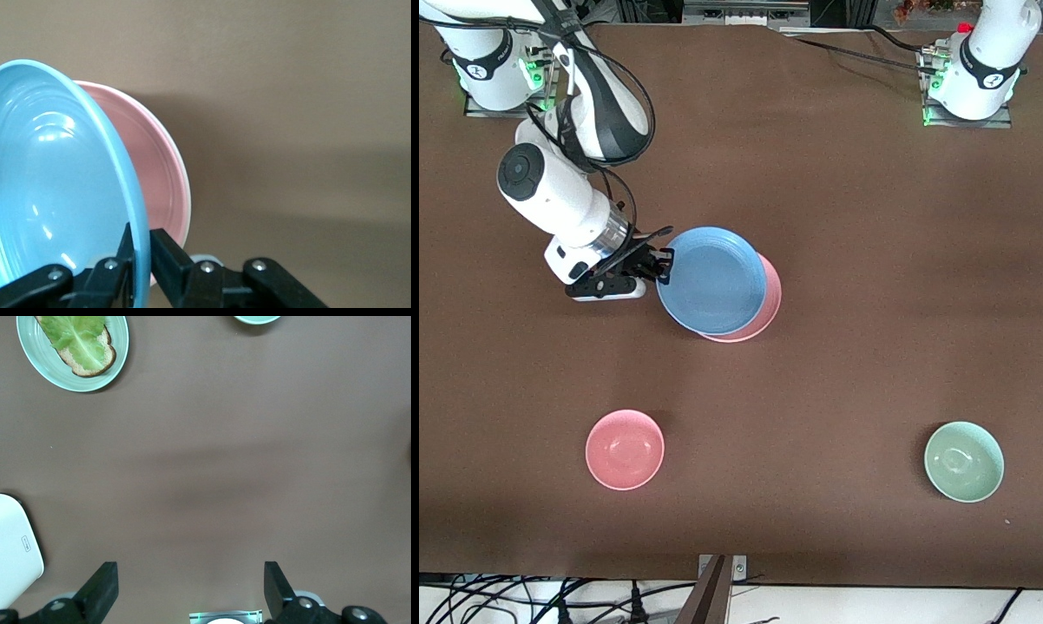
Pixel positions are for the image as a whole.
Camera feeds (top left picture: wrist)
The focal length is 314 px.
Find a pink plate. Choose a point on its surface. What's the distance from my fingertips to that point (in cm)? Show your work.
Where the fingertips would meet: at (151, 242), depth ≈ 16.4 cm
Pink plate: at (164, 164), depth ≈ 25.9 cm
Ahead = object depth − fingertip depth = 25.9 − 16.4 = 9.5 cm
Right of the fingertips ≈ 0.4 cm
Down from the fingertips ≈ -3.0 cm
Distance = √(ahead² + right² + down²) = √(9.5² + 0.4² + (-3.0)²) = 10.0 cm
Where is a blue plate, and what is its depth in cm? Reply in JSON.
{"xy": [41, 176], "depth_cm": 20.3}
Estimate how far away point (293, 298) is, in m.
0.097
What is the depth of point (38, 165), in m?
0.203
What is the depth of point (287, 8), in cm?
23.1
